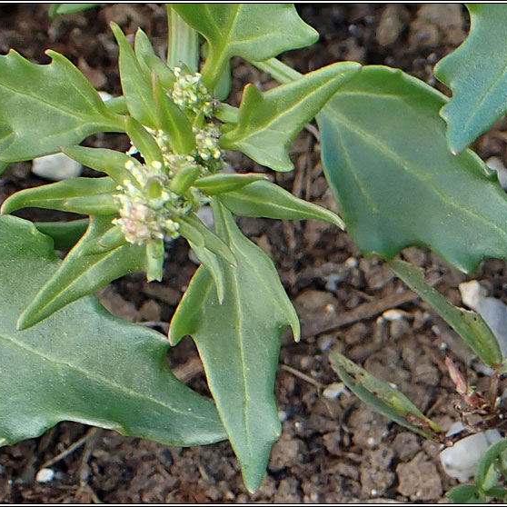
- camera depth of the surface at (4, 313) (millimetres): 156
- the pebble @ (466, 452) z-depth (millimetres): 173
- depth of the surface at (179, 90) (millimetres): 144
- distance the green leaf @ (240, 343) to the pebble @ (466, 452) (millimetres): 47
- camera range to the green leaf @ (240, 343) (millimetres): 149
